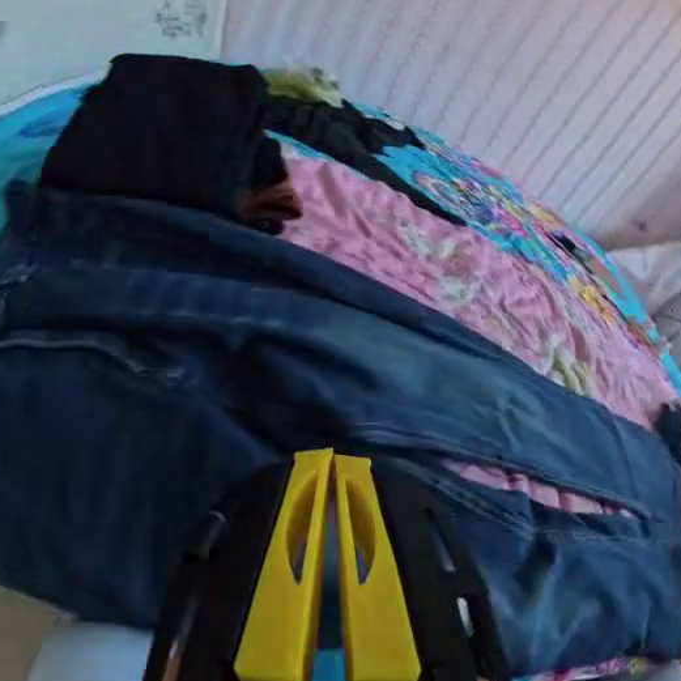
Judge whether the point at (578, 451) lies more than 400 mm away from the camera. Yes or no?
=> Yes.
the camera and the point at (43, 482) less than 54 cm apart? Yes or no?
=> Yes.
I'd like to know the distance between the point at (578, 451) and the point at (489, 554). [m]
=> 0.336 m.
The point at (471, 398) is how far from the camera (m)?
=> 0.496 m.
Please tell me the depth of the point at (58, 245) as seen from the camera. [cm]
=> 37.0 cm.
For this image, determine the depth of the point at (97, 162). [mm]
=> 377 mm.
